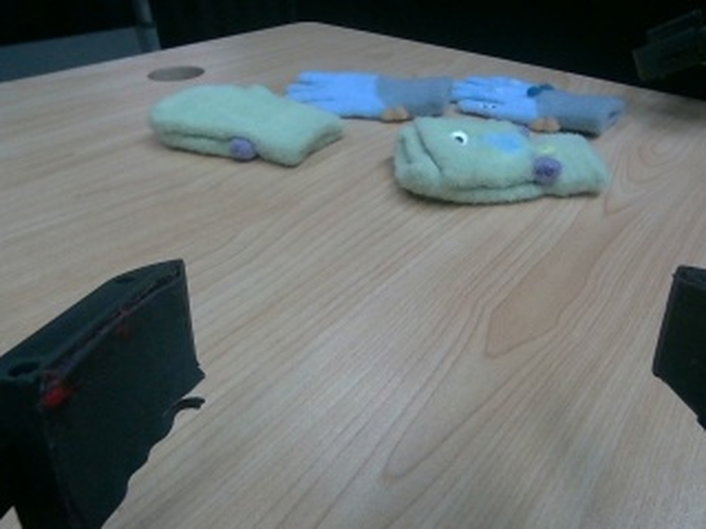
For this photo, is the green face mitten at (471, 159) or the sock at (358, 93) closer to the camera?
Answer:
The green face mitten
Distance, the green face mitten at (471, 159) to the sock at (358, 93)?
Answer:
Around 15.5 centimetres
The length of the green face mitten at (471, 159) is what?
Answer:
Around 11.7 centimetres
